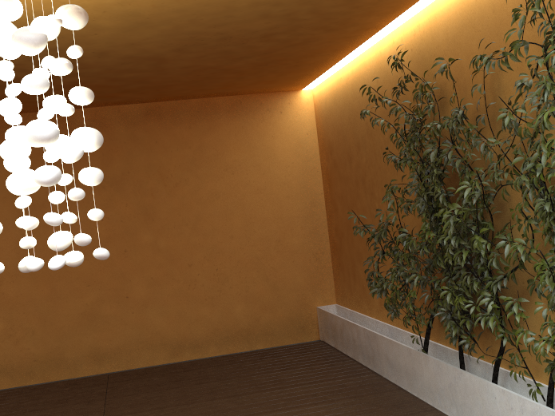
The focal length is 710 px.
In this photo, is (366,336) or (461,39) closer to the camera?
(461,39)

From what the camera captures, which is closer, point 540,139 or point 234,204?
point 540,139

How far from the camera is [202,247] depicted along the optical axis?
8.21 meters

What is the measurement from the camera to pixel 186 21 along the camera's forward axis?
493 cm

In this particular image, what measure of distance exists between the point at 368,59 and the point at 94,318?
414 centimetres

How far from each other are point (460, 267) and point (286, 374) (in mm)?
2860

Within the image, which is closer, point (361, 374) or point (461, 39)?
point (461, 39)

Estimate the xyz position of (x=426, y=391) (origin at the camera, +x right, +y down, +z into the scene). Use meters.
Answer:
(1.15, 1.42, 5.46)

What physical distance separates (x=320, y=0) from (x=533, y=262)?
7.21 feet

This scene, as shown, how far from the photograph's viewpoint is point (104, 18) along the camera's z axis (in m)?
4.64

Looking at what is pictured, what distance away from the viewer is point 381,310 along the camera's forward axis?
7.00m

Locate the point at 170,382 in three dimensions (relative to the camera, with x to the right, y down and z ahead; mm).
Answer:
(-1085, 1765, 7114)

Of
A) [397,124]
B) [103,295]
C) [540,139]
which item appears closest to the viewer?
[540,139]

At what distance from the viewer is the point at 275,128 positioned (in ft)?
27.6

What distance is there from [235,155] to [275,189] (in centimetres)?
62

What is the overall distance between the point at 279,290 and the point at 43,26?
547cm

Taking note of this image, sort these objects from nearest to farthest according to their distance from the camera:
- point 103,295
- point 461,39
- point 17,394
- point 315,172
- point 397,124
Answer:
point 461,39 → point 397,124 → point 17,394 → point 103,295 → point 315,172

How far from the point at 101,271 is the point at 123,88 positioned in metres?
2.16

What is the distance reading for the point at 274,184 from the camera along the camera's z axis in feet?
27.6

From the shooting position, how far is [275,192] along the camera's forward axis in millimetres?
8412

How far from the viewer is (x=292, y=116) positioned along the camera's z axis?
848cm

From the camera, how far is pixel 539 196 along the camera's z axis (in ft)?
12.6

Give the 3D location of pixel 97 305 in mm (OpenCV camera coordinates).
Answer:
(-2032, 1102, 7952)
